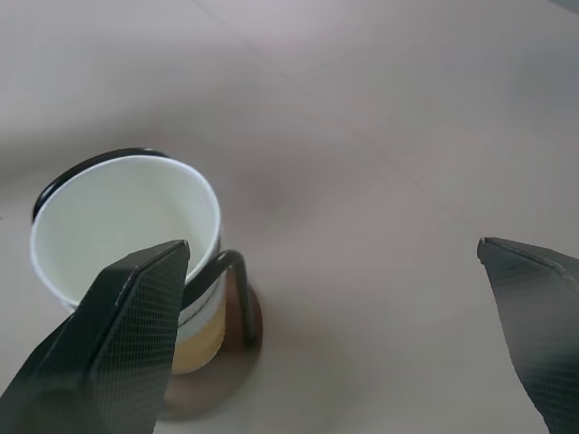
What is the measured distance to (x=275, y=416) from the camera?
0.25m

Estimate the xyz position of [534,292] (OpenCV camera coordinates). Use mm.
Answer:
(46, 14, 78)

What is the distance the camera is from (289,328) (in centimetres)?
27.7

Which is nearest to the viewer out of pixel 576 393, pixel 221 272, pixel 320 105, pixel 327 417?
pixel 576 393

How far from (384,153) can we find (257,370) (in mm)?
215

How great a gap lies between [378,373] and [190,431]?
0.379 ft

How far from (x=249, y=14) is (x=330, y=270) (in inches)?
13.63

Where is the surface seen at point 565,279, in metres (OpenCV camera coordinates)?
(0.047, 0.011, 0.071)

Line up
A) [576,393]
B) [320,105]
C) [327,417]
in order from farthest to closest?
[320,105] → [327,417] → [576,393]

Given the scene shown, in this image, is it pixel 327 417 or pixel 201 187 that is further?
pixel 327 417

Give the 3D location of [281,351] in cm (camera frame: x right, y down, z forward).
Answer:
(-0.5, 8.5, 26.8)

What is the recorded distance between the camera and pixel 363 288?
29.5 cm

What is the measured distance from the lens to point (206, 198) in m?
0.19

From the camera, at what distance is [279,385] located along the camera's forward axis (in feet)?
0.84

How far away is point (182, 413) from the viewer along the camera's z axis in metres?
0.24

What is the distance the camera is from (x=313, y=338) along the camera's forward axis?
273mm

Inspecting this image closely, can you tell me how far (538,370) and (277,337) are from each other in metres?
0.21

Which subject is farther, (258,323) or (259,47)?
(259,47)

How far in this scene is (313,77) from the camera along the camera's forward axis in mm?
430

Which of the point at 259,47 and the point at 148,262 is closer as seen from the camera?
the point at 148,262

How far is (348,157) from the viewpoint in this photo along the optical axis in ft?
1.21

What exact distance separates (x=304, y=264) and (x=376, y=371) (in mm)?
86

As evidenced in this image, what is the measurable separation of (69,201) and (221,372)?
13.8cm
